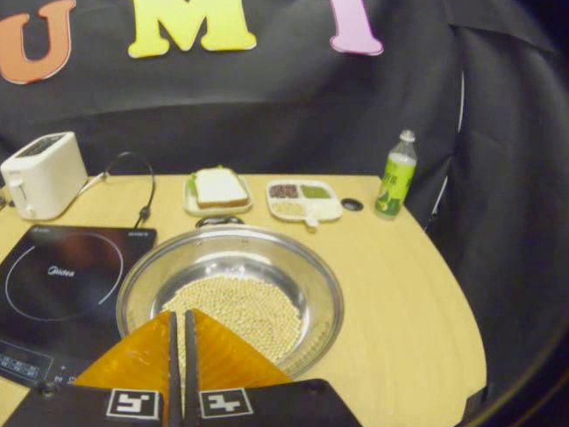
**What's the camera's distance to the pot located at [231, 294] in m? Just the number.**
0.390

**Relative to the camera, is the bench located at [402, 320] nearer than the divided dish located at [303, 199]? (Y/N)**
Y

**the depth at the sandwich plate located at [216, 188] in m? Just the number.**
0.613

